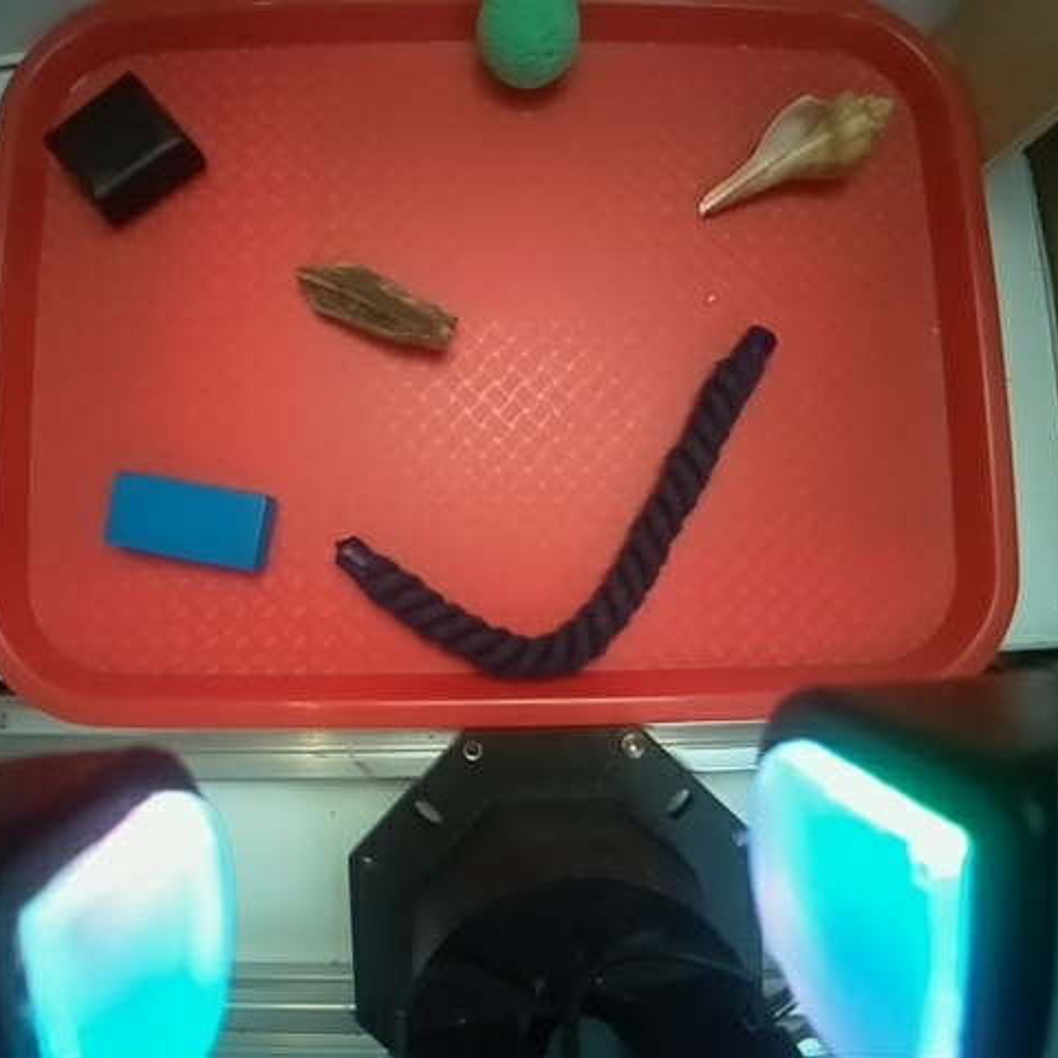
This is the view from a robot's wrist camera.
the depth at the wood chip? 0.30 m.
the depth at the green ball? 0.28 m.
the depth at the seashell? 0.30 m.
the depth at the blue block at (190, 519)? 0.28 m.
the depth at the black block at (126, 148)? 0.29 m.
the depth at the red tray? 0.30 m.
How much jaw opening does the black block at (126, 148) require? 0.05 m.
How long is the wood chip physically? 0.07 m.
